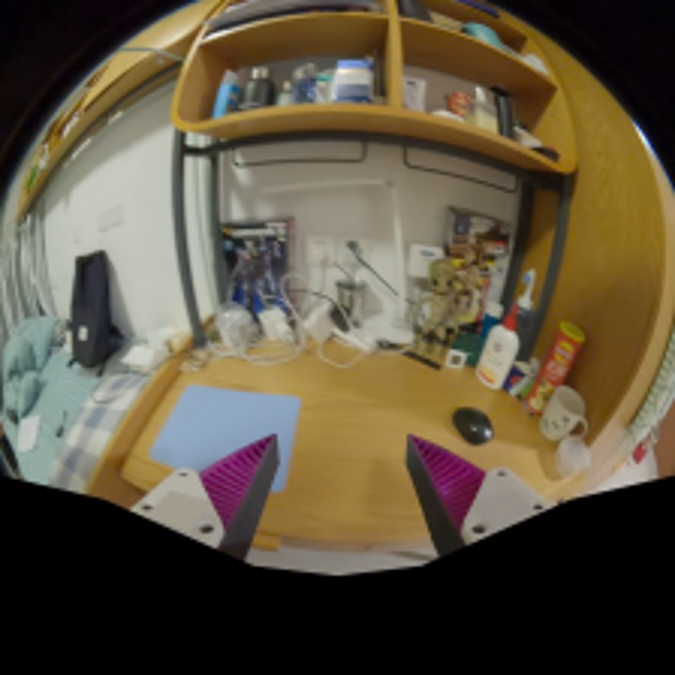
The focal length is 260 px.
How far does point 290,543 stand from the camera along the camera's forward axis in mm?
291

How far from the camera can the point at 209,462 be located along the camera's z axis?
0.37 metres

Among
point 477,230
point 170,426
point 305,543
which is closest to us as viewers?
point 305,543

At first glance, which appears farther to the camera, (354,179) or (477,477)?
(354,179)

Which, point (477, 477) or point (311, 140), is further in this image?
point (311, 140)

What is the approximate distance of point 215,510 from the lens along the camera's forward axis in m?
0.07

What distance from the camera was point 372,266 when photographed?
0.72m

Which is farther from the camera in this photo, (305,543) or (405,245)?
(405,245)

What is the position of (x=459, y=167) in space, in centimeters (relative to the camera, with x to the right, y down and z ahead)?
(32.6, -45.5, 54.1)

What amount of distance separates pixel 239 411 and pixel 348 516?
29.0 cm

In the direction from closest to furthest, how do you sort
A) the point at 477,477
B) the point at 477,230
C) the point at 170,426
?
1. the point at 477,477
2. the point at 170,426
3. the point at 477,230

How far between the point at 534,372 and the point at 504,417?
0.20m

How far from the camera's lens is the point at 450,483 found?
0.09 m

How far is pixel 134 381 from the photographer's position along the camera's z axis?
0.55 metres

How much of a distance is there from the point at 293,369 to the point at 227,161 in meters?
0.62

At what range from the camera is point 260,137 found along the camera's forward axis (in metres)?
0.44

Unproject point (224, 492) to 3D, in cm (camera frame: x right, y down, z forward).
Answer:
(-4.7, 6.5, 8.8)

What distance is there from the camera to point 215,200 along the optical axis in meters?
0.59

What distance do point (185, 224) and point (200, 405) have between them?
397 mm

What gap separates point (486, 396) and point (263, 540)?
0.53 meters

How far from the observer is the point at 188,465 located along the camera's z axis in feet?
1.18

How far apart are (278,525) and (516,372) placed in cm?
60.9

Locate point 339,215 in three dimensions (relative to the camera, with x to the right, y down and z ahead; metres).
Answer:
(0.003, -0.327, 0.659)
